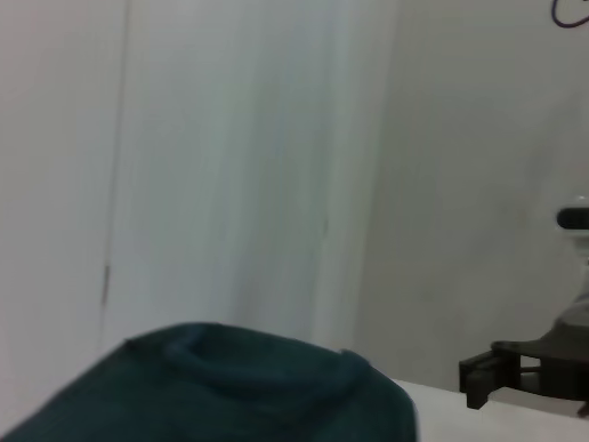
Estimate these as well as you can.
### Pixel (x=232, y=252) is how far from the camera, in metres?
0.963m.

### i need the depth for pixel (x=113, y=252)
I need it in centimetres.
70.6cm, roughly.

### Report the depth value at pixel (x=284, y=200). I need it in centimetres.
110.3cm or so.

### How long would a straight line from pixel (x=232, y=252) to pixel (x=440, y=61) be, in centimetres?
It comes to 72.9cm.

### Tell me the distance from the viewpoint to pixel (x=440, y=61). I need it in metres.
1.451m.

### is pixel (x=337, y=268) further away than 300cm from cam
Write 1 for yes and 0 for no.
0

